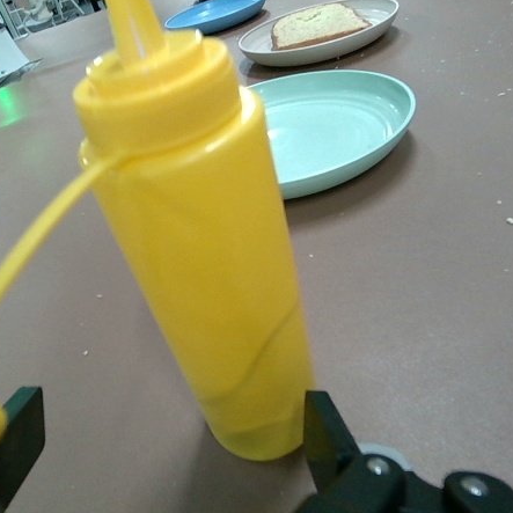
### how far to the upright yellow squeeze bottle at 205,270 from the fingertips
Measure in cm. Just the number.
7.7

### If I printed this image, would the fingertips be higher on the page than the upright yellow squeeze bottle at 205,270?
no

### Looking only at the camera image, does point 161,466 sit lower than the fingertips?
yes

